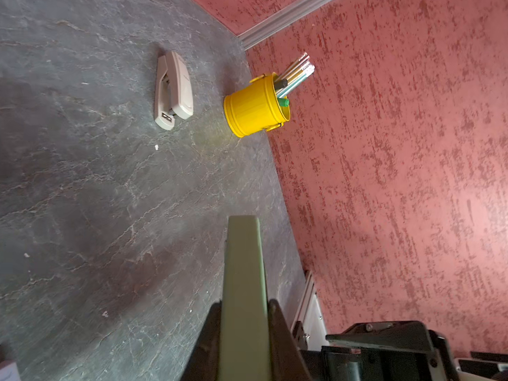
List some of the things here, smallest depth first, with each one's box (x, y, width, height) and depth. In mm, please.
1. beige stapler: [154, 51, 39, 79], 307 mm
2. yellow bucket: [224, 73, 66, 65], 473 mm

